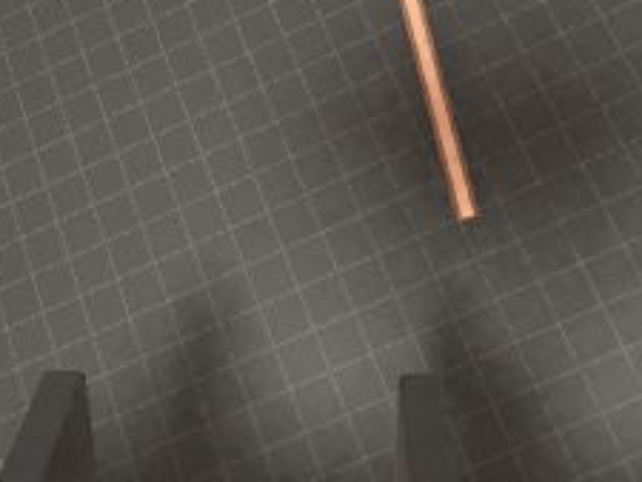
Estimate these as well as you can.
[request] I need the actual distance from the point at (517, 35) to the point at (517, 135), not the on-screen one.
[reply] 2.2 centimeters
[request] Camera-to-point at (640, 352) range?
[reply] 17.4 centimeters
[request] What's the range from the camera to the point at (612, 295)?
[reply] 17.7 centimeters
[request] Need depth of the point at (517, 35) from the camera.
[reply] 18.9 centimeters
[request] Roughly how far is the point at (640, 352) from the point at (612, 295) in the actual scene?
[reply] 1.2 centimeters
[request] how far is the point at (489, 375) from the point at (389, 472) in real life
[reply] 2.7 centimeters
